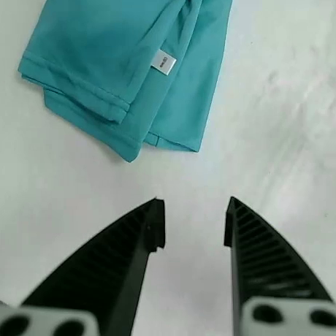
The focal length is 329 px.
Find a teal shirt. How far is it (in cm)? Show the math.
Pixel: (130, 61)
Endpoints: (21, 74), (218, 74)
Span in pixels = 218 − 21 = 197 px
True span ≈ 16.1 cm
Depth = focal length × true span / span in pixels = 329 × 16.1 / 197 = 26.9 cm
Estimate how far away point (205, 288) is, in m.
0.265
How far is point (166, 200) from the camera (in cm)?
26.9
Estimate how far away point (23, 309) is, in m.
0.075
